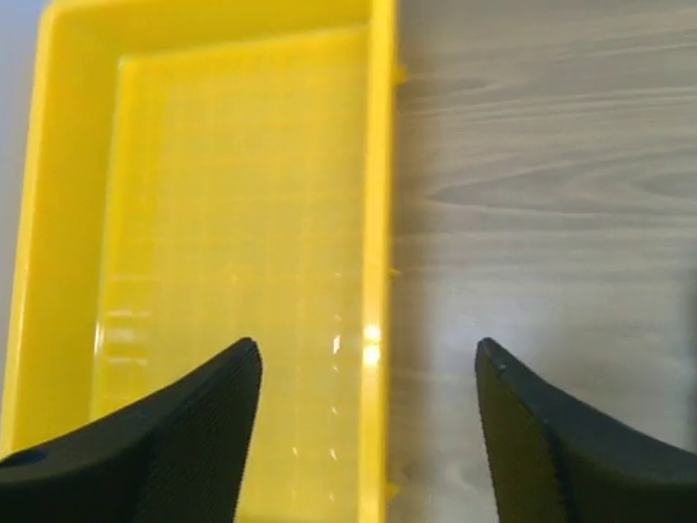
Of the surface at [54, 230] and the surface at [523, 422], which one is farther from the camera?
the surface at [54, 230]
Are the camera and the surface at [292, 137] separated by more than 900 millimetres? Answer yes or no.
no
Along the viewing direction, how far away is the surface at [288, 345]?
371 millimetres
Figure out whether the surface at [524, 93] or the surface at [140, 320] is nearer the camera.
the surface at [524, 93]
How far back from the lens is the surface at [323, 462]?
351 millimetres
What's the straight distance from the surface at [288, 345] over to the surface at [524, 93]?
216 millimetres
